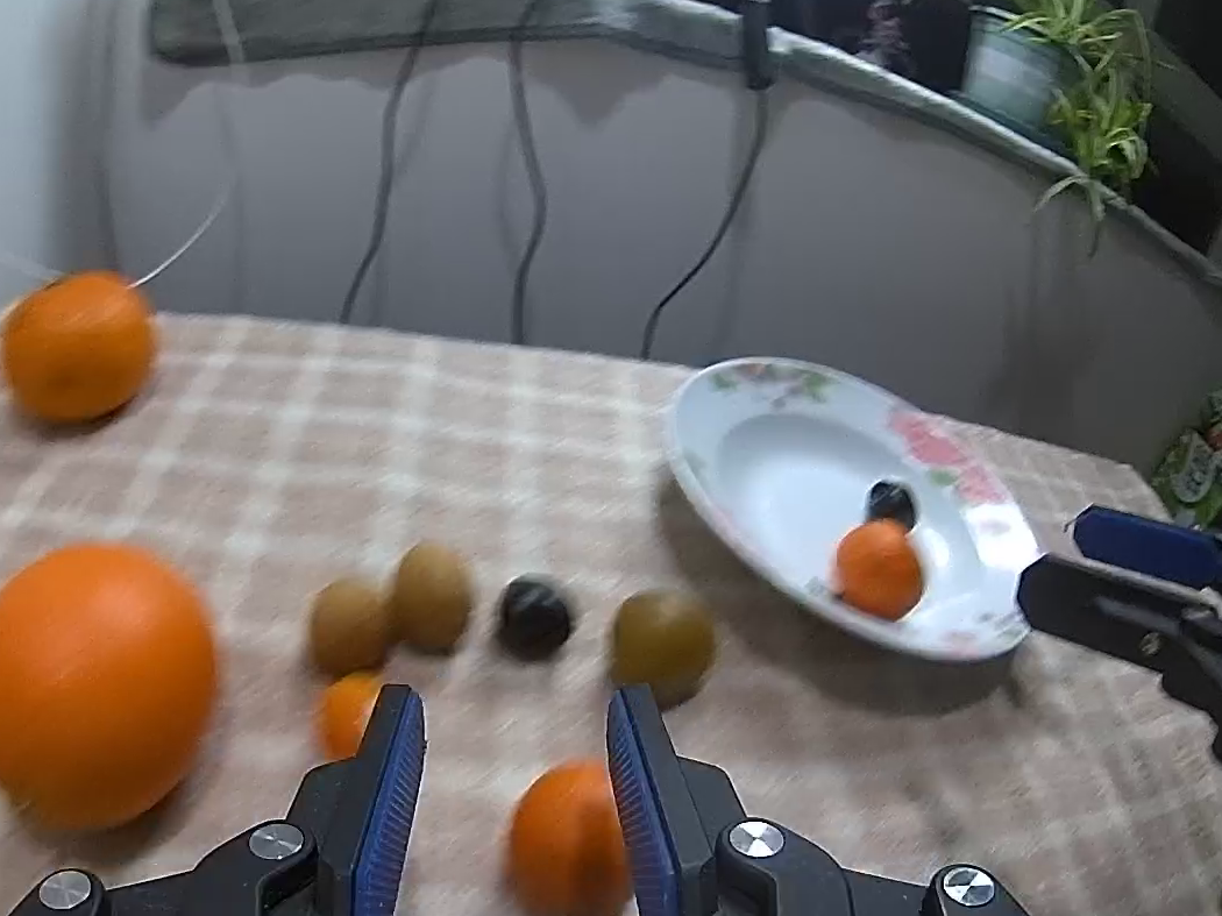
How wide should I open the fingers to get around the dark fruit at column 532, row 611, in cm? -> 2.3 cm
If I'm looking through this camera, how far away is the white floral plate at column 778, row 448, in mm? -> 312 mm
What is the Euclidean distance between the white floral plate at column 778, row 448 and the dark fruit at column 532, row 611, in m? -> 0.163 m
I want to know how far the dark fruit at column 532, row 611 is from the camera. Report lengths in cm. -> 21.3 cm
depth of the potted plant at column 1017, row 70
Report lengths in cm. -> 42.7 cm
